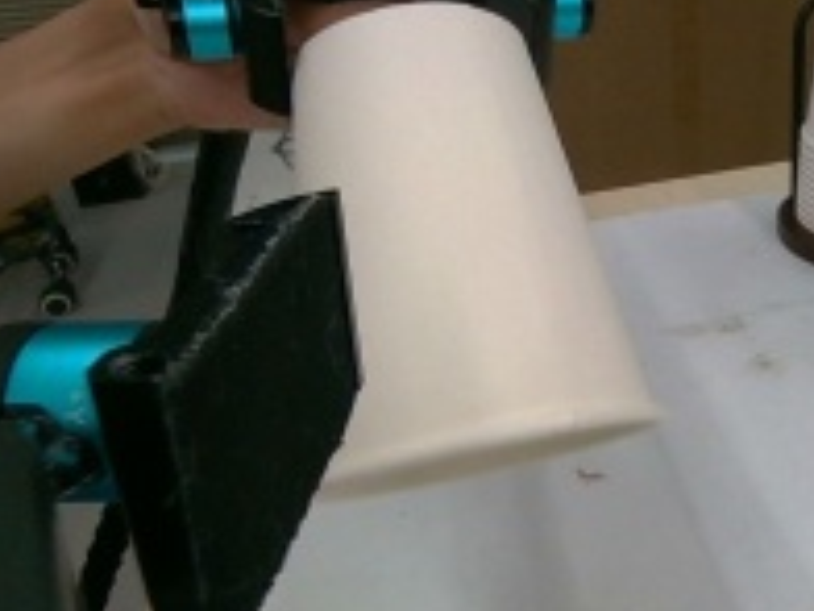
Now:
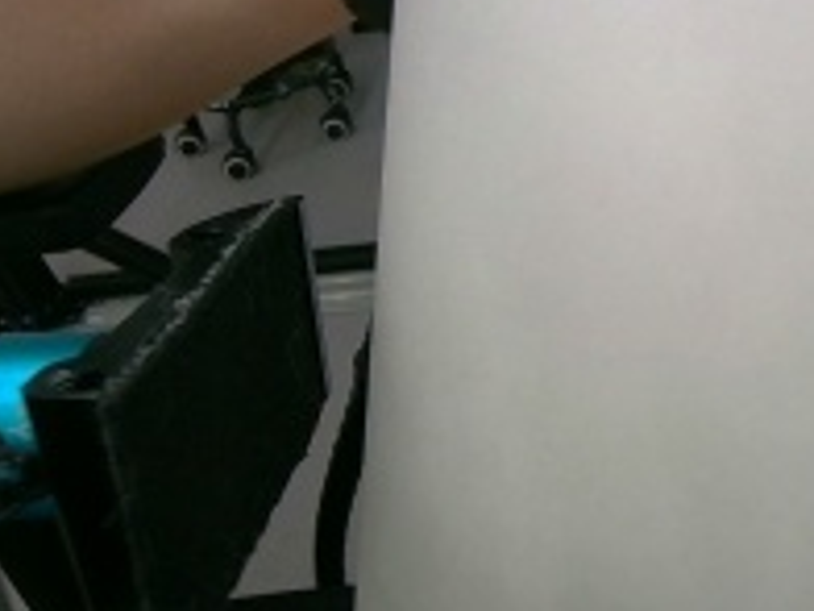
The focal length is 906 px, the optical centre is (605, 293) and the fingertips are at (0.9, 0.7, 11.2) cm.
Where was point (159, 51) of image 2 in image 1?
out of view
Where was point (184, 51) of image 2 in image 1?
out of view
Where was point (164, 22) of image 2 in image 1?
out of view
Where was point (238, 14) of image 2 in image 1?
[31, 148]
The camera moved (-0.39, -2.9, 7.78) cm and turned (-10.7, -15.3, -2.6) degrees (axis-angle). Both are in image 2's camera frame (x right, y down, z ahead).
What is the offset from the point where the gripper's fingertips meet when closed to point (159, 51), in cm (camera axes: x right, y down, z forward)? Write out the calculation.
In image 1: out of view, so can't triangulate
Depth by eye ~ 30.1 cm
Right of the camera = (x - centre x) * depth / focal length = (159 - 605) * 30.1 / 906 = -14.8 cm
Down from the camera = (y - centre y) * depth / focal length = (51 - 293) * 30.1 / 906 = -8.0 cm
Offset = (right, down, depth) - fingertips = (-14.8, -8.0, 30.1) - (0.9, 0.7, 11.2) = (-15.7, -8.7, 18.9) cm
Between the fingers? no
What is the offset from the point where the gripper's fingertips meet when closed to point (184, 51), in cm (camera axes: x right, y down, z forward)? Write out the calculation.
In image 1: out of view, so can't triangulate
Depth by eye ~ 30.0 cm
Right of the camera = (x - centre x) * depth / focal length = (184 - 605) * 30.0 / 906 = -13.9 cm
Down from the camera = (y - centre y) * depth / focal length = (51 - 293) * 30.0 / 906 = -8.0 cm
Offset = (right, down, depth) - fingertips = (-13.9, -8.0, 30.0) - (0.9, 0.7, 11.2) = (-14.8, -8.7, 18.8) cm
Between the fingers? no
